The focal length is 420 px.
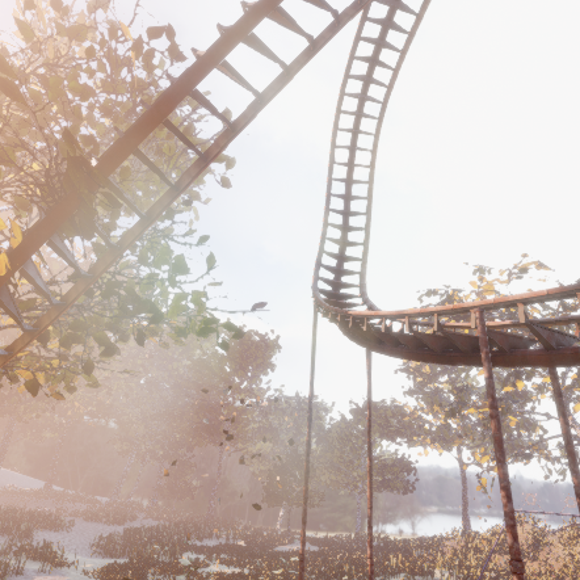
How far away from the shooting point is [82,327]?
1205 centimetres

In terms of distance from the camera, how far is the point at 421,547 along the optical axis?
4766 centimetres

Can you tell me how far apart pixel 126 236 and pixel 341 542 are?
176ft

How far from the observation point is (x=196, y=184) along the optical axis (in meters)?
15.3

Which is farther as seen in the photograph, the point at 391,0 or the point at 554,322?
the point at 391,0

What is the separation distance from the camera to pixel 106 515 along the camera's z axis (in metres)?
55.1

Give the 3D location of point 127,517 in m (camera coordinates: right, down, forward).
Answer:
(-23.07, 32.03, 64.59)

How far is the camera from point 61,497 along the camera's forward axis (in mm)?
71080

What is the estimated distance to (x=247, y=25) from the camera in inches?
337

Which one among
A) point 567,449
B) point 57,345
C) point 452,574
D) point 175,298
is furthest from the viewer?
point 452,574

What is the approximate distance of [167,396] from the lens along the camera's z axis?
73.3 meters

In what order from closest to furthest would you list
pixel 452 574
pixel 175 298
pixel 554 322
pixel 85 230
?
pixel 554 322 → pixel 85 230 → pixel 175 298 → pixel 452 574

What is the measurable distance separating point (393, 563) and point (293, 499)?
14573mm

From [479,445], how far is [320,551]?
36554mm

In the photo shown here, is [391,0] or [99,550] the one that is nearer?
[391,0]

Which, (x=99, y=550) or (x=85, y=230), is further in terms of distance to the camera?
(x=99, y=550)

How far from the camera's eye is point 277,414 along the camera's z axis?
6176 centimetres

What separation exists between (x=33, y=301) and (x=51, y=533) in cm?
4289

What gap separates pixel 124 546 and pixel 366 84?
140ft

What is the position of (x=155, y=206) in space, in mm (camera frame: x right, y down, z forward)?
(-2988, -1903, 9304)

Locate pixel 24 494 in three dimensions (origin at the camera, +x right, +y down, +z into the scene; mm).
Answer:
(-39557, 29890, 67533)

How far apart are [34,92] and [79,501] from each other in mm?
79210

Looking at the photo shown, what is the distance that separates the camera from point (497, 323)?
392 inches
